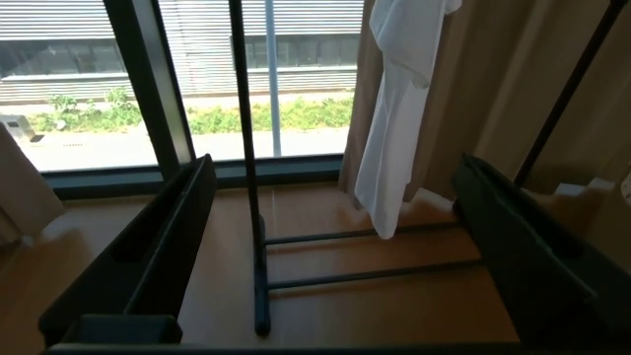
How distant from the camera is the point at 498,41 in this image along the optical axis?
878 mm

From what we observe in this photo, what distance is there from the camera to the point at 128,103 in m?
1.42

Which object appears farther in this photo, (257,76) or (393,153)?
(257,76)

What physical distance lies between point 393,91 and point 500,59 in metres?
0.56

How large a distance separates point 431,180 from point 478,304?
1.388 ft

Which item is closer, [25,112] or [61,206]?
[61,206]

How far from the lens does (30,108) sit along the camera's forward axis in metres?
1.37

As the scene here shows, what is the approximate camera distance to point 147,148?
4.961ft

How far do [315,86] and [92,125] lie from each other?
1.02m

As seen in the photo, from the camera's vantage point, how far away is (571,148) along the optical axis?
108.8 cm

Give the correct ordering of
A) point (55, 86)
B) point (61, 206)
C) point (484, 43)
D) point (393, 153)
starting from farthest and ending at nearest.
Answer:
point (55, 86)
point (61, 206)
point (484, 43)
point (393, 153)

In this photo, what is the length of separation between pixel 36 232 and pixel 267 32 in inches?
42.69

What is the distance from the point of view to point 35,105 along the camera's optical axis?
4.492 ft

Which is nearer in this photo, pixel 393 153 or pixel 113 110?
pixel 393 153

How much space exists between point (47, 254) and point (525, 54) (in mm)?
1614

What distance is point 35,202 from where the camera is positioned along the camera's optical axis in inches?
39.20

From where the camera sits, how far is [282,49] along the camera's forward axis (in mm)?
1367

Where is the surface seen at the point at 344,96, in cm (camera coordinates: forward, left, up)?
(154.8, -15.2, 39.3)

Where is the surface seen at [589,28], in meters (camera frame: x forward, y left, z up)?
(0.858, -0.739, 0.402)

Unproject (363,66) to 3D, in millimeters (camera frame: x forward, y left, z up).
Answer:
(873, -136, 302)

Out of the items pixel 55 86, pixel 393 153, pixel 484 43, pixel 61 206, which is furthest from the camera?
pixel 55 86

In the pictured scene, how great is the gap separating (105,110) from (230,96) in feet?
1.80

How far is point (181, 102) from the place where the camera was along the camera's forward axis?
1.12m
